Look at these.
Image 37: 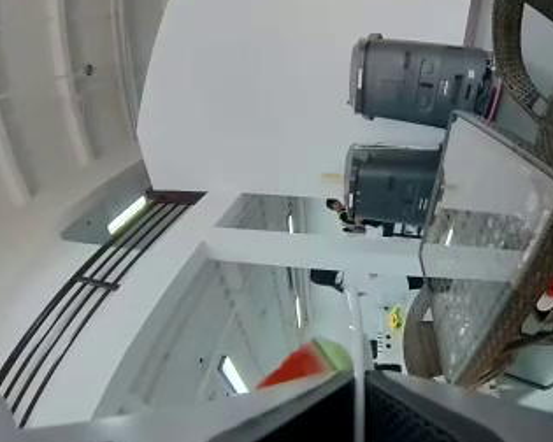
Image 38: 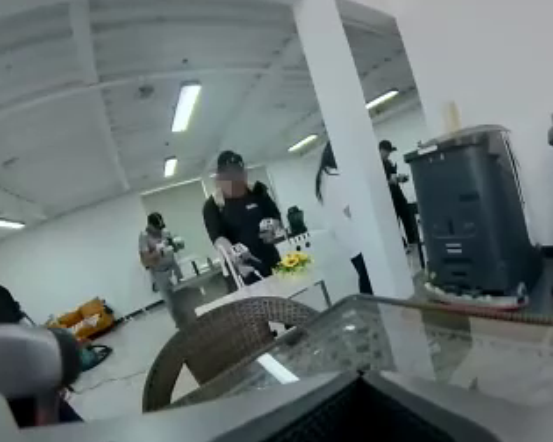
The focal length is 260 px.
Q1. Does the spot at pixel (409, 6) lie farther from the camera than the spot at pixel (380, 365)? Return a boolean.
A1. true

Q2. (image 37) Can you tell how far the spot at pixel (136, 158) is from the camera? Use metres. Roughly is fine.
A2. 4.7

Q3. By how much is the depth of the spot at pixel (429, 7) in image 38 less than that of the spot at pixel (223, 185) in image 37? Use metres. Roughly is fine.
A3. 1.6

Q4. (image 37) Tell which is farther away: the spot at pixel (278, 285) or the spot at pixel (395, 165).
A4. spot at pixel (278, 285)

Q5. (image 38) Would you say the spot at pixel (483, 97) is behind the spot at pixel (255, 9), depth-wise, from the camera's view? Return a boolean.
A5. false

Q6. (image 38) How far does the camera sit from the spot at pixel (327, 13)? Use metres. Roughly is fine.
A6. 1.6

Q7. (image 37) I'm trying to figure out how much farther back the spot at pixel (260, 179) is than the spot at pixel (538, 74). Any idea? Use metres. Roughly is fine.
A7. 2.2

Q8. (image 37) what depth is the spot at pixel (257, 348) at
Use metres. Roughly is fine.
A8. 4.3

